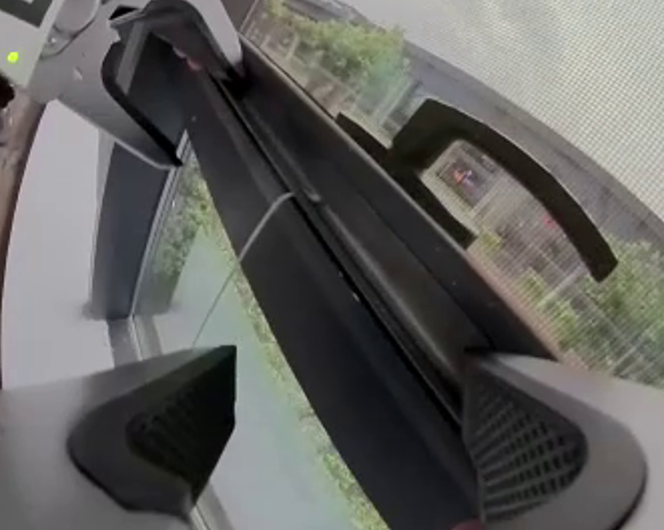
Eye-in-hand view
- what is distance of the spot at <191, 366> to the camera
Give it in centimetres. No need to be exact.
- about 8 centimetres
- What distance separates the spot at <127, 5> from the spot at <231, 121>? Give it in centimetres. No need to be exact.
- about 8 centimetres
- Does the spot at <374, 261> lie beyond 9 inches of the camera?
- no
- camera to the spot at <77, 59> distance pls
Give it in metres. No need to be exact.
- about 0.10 metres
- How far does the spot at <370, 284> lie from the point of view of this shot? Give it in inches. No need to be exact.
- about 4 inches
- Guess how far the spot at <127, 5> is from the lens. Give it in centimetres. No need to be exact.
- about 10 centimetres
